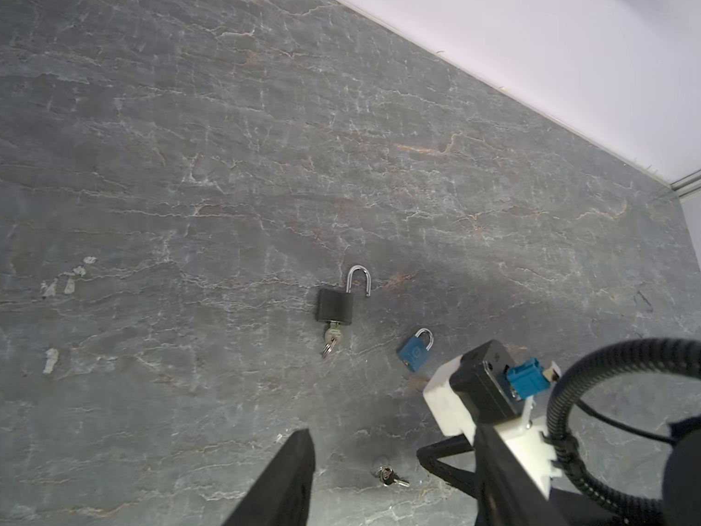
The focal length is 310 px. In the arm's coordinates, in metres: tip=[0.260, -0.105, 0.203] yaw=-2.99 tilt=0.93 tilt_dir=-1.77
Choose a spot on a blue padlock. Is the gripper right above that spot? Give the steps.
Blue padlock: pixel (413, 351)
Spot straight below the gripper: (285, 424)
Gap right in the picture ≈ 0.114 m
Gap up in the picture ≈ 0.058 m
Picture right, in the arm's axes = (cos(yaw), sin(yaw)) = (cos(-2.99), sin(-2.99)) = (-0.989, -0.151)
Picture up, in the arm's axes = (-sin(yaw), cos(yaw)) = (0.151, -0.989)
Move = gap right × picture right + gap up × picture up = 0.114 × (-0.989, -0.151) + 0.058 × (0.151, -0.989) = (-0.104, -0.075) m
New position = tip + move = (0.260, -0.105) + (-0.104, -0.075) = (0.156, -0.180) m
Distance to move = √((-0.104)² + (-0.075)²) = 0.128 m
Lined up (within 0.02 m)? 0.128 ≥ 0.02, so no
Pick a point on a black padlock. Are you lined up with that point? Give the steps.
Black padlock: pixel (336, 305)
Spot straight below the gripper: (285, 424)
Gap right in the picture ≈ 0.034 m
Gap up in the picture ≈ 0.095 m
Picture right, in the arm's axes = (cos(yaw), sin(yaw)) = (cos(-2.99), sin(-2.99)) = (-0.989, -0.151)
Picture up, in the arm's axes = (-sin(yaw), cos(yaw)) = (0.151, -0.989)
Move = gap right × picture right + gap up × picture up = 0.034 × (-0.989, -0.151) + 0.095 × (0.151, -0.989) = (-0.019, -0.099) m
New position = tip + move = (0.260, -0.105) + (-0.019, -0.099) = (0.241, -0.204) m
Distance to move = √((-0.019)² + (-0.099)²) = 0.101 m
Lined up (within 0.02 m)? 0.101 ≥ 0.02, so no
